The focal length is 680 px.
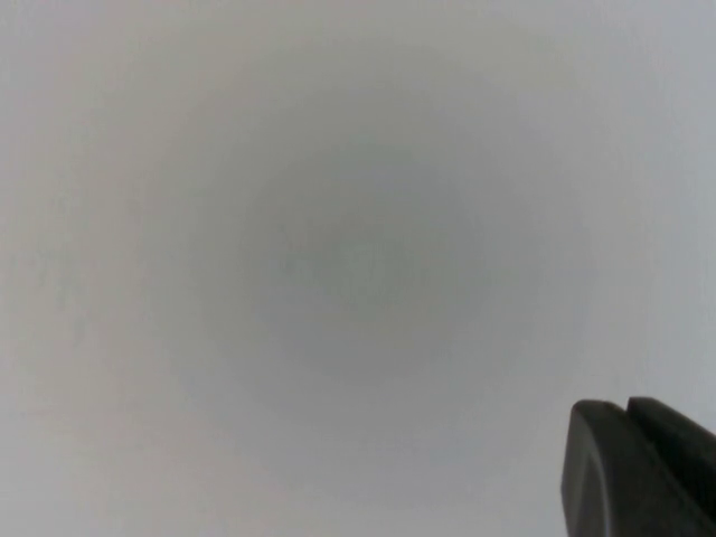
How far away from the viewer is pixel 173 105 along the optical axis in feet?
1.154

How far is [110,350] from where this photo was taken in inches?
13.99

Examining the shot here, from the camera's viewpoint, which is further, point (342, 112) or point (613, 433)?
point (342, 112)

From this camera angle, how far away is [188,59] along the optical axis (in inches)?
13.76

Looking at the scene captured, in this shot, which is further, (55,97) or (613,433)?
(55,97)

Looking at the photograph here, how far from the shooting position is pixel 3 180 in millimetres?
344

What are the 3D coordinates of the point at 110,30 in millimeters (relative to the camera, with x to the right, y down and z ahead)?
(-125, -122, 343)

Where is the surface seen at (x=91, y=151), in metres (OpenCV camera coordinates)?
(-0.137, -0.063, 0.349)

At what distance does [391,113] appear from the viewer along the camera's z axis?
14.25 inches

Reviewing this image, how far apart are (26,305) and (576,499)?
0.318 metres

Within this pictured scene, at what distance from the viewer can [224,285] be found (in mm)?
360

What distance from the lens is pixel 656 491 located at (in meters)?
0.082

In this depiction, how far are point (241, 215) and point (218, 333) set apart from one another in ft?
0.210

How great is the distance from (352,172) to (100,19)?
14.6cm

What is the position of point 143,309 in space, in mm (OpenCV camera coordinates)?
(-113, 18, 356)

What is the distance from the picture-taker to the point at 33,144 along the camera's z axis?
0.345 metres

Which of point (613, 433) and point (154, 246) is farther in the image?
point (154, 246)

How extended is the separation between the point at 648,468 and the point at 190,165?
1.005 feet

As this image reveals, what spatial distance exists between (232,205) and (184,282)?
48mm

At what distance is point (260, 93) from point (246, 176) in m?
0.043

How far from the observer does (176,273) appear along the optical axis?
35.7 centimetres
